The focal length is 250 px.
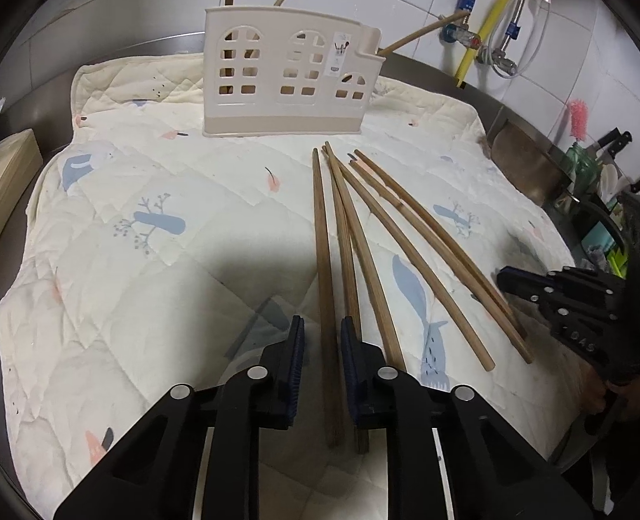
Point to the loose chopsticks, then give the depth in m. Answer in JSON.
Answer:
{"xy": [367, 257], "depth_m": 0.163}

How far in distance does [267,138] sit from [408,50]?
328mm

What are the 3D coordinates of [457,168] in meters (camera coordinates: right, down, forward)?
(0.192, -0.129, 0.302)

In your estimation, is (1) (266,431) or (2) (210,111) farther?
(2) (210,111)

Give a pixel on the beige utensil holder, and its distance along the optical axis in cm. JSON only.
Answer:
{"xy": [287, 76], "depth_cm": 19.9}

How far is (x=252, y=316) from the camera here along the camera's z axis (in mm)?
128

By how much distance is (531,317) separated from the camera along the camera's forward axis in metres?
0.163

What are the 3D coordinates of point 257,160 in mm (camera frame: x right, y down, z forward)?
(-57, -90, 213)

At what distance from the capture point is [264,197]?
0.185 meters

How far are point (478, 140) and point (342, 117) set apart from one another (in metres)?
0.375

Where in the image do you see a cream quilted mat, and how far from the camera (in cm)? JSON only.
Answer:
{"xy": [155, 249], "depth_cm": 13.7}

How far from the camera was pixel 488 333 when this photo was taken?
0.147 m

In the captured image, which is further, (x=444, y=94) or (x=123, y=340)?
(x=444, y=94)

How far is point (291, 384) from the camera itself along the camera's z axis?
76mm

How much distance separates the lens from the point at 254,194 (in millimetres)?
185

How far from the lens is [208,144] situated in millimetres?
217

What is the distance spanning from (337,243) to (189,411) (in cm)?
13.5

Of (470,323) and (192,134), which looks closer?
(470,323)

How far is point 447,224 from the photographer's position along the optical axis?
21.1cm

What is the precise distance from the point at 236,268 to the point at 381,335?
0.091 metres
